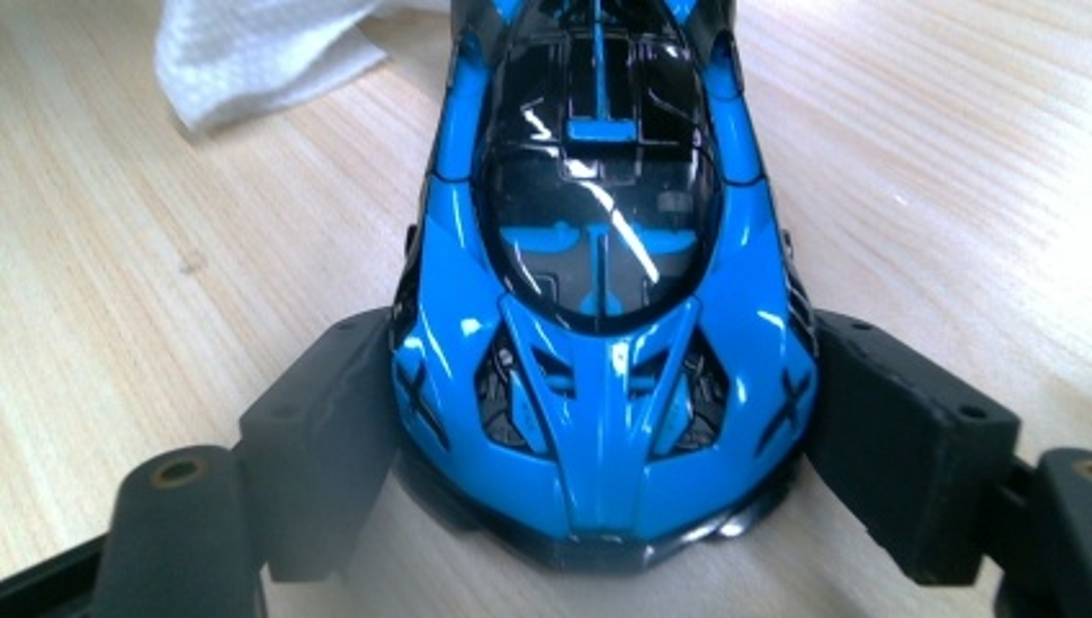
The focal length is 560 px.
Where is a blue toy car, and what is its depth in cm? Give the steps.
Position in the image: (603, 330)
Edge pixels: (400, 283), (797, 283)
Span in the image = 797 − 400 = 397 px
Real span ≈ 5.7 cm
Distance = focal length × real span ÷ span in the image = 560 × 5.7 ÷ 397 = 8.0 cm
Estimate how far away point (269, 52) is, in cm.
15.2
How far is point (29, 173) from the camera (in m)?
0.14
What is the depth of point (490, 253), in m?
0.08
